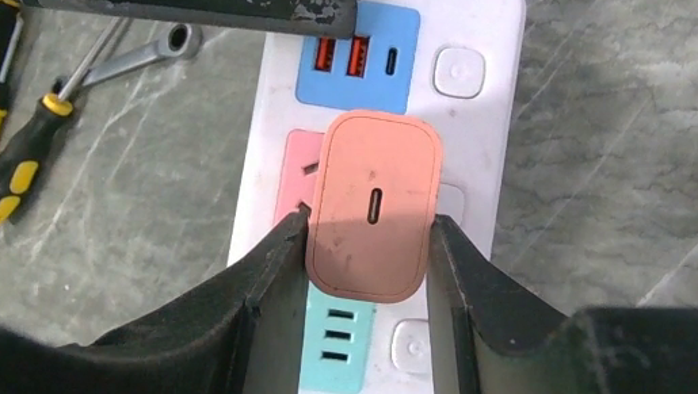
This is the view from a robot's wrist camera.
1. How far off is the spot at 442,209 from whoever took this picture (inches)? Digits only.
6.9
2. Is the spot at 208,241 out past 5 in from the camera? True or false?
true
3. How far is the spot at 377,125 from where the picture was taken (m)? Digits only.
0.132
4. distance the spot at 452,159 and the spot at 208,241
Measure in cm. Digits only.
16.5
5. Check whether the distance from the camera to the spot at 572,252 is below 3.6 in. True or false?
false
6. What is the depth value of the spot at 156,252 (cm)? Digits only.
32.4
